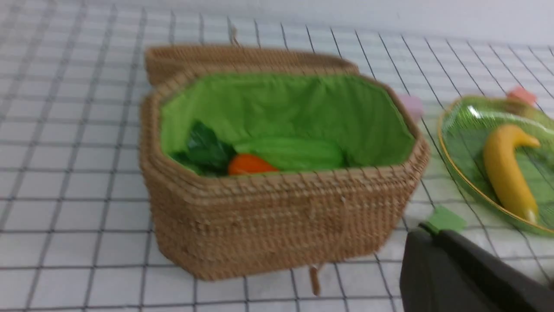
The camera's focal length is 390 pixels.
### From the camera, how far is the spot at (455, 291)? Tell me briefly.
Close to 86 millimeters.

### From where this photo was taken, how far away is the spot at (414, 45)? Answer in a sentence.
Its depth is about 760 millimeters.

### Does the spot at (196, 297) appear closer to the camera than the spot at (228, 131) in this picture? (yes/no)
Yes.

### How far apart, point to point, are the spot at (523, 47) and the spot at (492, 166)? Tell me briefly.
Roughly 493 millimeters in a straight line.

### How far away from the viewer does the spot at (102, 249) sit? Answer in a sentence.
Its depth is about 385 millimeters.

### Between the spot at (414, 45) and the spot at (228, 131), how far is it? Tell me briefly.
About 485 millimeters, straight-line.

### Find out if the spot at (523, 47) is farther than 1200 millimeters from the camera
(yes/no)
No.

